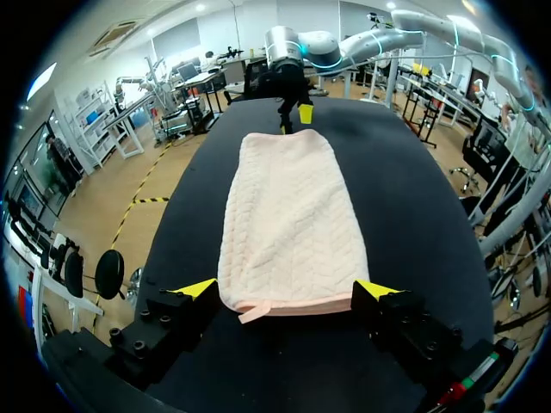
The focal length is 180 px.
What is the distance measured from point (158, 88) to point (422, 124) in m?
3.388

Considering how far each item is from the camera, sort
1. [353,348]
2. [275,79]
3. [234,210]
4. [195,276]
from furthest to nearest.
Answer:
[275,79] > [234,210] > [195,276] > [353,348]

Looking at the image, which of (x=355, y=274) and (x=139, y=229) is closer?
(x=355, y=274)

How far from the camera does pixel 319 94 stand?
1.827 metres

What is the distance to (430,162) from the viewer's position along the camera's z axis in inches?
14.58

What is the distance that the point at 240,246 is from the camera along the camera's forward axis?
0.248 m

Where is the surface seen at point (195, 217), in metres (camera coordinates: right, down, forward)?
(-0.157, 0.007, 0.303)

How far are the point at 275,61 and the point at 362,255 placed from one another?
469 millimetres

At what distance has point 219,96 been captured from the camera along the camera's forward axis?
2.675 m

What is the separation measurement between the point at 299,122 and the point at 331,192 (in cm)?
30.5

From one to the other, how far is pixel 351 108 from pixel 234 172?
494 millimetres

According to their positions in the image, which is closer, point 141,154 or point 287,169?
point 287,169

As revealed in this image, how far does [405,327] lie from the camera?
0.055 metres

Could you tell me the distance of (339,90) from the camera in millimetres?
2568

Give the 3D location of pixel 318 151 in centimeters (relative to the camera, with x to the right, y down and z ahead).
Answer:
(7.1, -12.5, 35.2)

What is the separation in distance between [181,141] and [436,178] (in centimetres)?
243.6

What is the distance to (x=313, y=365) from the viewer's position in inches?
6.41

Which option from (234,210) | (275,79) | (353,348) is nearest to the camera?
(353,348)

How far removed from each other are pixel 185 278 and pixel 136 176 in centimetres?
218.4

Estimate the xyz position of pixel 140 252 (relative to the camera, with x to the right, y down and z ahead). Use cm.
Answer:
(-109.5, 30.1, 106.5)

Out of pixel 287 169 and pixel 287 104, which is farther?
pixel 287 104

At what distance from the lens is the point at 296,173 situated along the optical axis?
324 mm

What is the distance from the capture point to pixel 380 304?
3.06 inches
